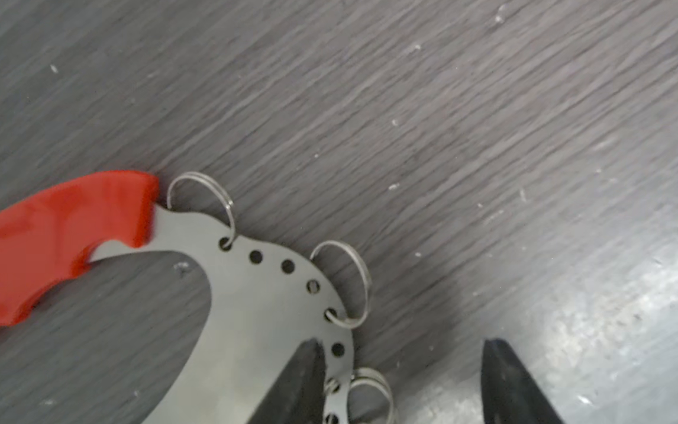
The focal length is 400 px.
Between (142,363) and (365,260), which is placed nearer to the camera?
(365,260)

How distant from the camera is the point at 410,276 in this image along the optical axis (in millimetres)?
118

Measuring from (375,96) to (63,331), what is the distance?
12.2 centimetres

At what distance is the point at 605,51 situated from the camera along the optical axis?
9.4 cm

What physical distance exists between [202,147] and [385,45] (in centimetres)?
6.3

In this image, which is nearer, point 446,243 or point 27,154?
point 446,243

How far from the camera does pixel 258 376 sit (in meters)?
0.14

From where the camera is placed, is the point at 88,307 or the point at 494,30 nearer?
the point at 494,30

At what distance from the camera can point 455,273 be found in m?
0.12

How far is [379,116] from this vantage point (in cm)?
11.2

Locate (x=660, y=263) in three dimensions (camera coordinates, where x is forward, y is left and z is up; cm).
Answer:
(10.0, -8.8, -1.4)

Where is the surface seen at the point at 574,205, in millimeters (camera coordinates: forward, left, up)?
(103, -66, 2)

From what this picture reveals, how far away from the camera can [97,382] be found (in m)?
0.15

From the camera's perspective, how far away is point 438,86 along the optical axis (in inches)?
4.20

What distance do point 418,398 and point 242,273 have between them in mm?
62

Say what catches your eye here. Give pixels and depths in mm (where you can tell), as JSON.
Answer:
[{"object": "red grip", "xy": [2, 272], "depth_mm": 143}, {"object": "keyring", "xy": [365, 278]}]

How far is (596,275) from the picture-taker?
0.10 metres

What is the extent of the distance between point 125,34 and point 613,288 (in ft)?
0.53
